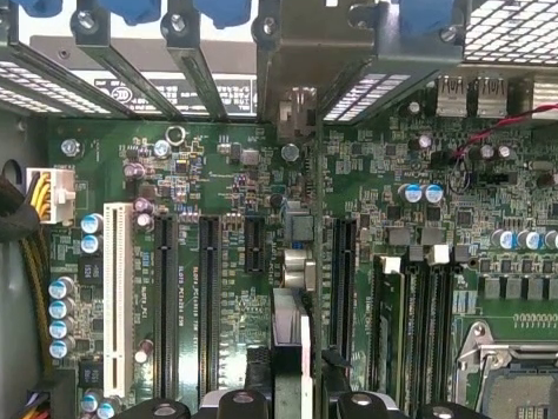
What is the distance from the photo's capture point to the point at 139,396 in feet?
0.698

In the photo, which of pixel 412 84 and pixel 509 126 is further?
pixel 509 126

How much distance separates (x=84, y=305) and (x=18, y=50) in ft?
0.440

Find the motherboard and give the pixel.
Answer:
[462,200]

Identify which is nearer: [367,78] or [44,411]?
[367,78]

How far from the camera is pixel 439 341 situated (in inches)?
8.64

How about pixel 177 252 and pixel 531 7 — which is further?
pixel 177 252

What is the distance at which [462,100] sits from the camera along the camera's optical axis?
20.2 centimetres

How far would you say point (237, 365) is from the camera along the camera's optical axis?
21.6 centimetres

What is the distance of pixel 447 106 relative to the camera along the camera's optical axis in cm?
20.3

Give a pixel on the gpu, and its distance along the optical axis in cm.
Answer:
(291,366), 12.4 cm

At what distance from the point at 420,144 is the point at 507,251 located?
2.65 inches

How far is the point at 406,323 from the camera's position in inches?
8.62

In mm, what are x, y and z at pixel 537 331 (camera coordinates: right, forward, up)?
(125, 222, -59)

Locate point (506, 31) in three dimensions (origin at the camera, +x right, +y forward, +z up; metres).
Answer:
(0.071, 0.144, 0.055)

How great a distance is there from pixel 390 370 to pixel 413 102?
0.409 ft

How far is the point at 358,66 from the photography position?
116mm

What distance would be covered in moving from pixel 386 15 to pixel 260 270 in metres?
0.135

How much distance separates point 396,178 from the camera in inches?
8.56
